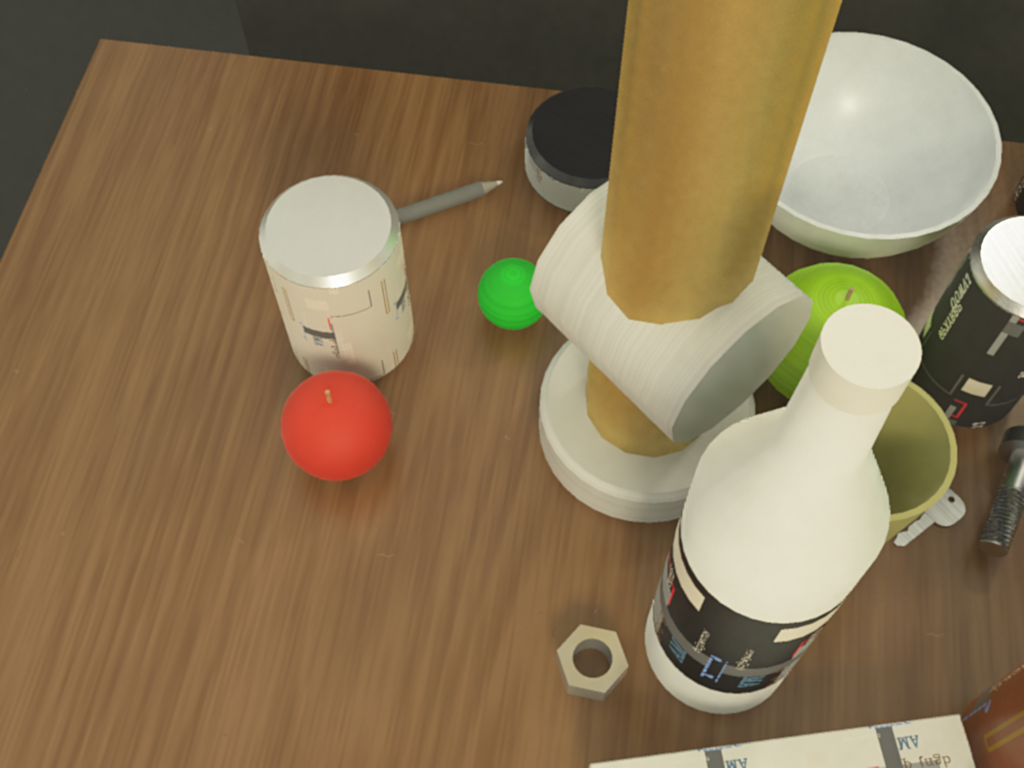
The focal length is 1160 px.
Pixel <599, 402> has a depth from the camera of 60.8 centimetres.
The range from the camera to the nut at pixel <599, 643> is 59.9 centimetres.
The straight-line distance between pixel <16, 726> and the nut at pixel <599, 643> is 30.1 centimetres.
